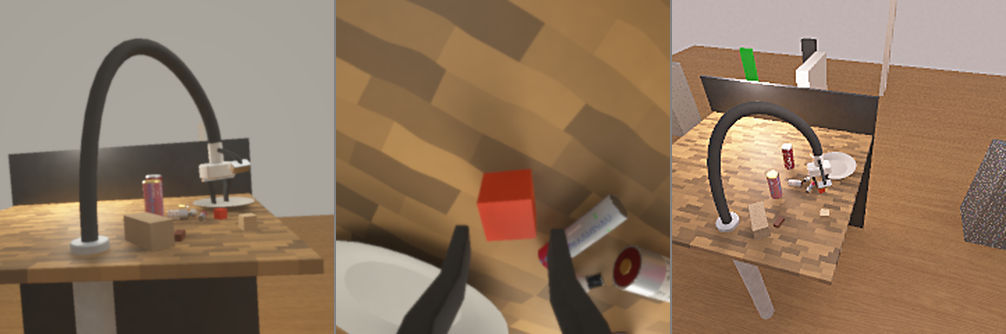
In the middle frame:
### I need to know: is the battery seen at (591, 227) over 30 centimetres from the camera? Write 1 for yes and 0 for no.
0

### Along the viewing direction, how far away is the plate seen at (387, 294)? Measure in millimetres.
about 258 millimetres

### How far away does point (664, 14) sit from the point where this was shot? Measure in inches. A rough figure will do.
about 5 inches

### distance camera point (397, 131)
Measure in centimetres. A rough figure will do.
about 17 centimetres

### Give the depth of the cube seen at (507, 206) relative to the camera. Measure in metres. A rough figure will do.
about 0.15 metres

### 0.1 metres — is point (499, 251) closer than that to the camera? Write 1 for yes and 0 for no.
0

